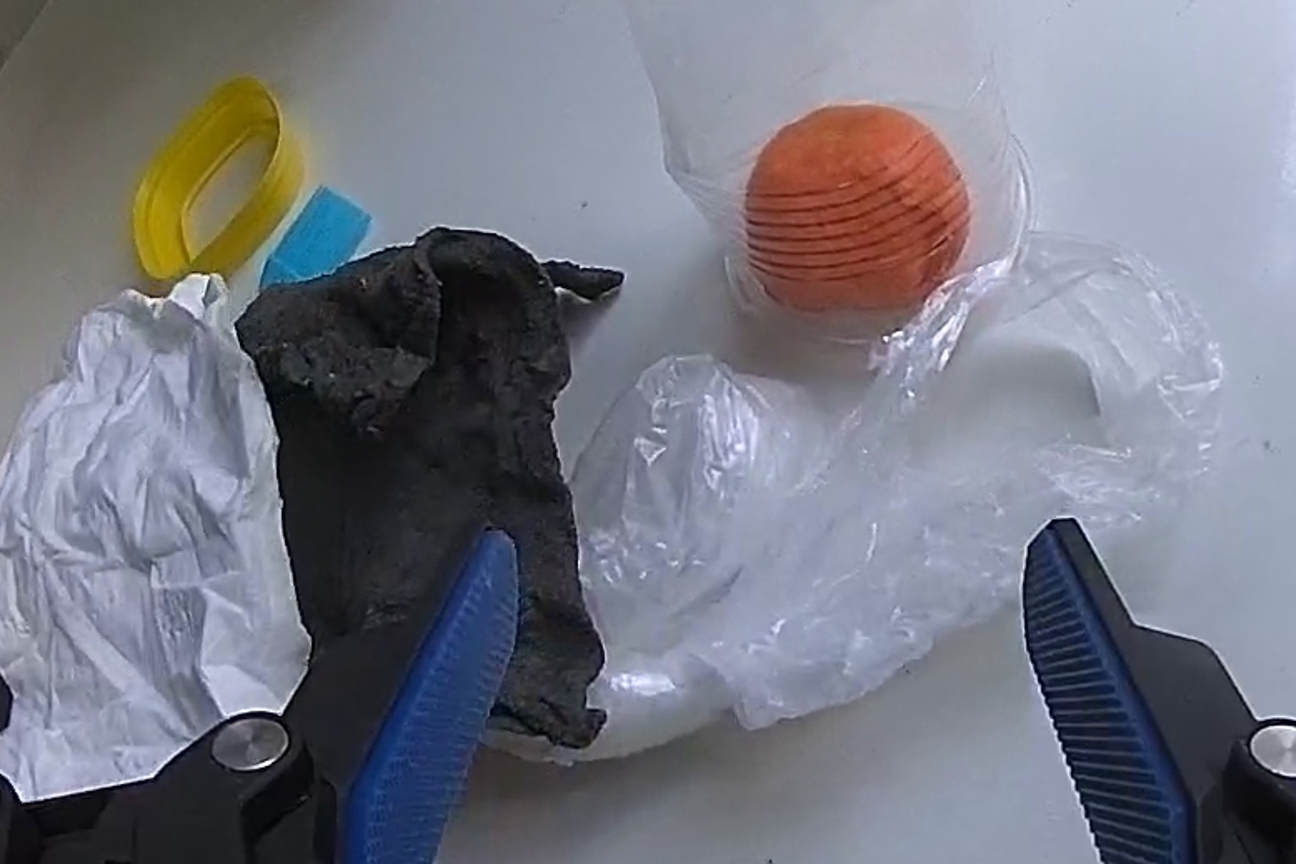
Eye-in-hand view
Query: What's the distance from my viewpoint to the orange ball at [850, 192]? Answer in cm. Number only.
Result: 19.1
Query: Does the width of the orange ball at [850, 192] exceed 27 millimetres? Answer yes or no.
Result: Yes.
